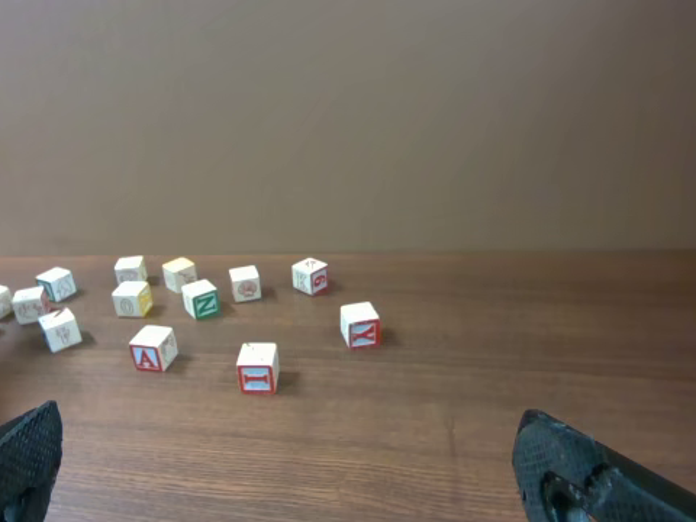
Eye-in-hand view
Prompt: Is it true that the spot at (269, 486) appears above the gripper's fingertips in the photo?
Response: nope

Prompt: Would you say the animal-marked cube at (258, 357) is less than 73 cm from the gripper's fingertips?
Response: yep

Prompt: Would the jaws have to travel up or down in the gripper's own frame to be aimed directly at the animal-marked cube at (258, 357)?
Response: down

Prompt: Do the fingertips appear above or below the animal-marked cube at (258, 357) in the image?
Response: below

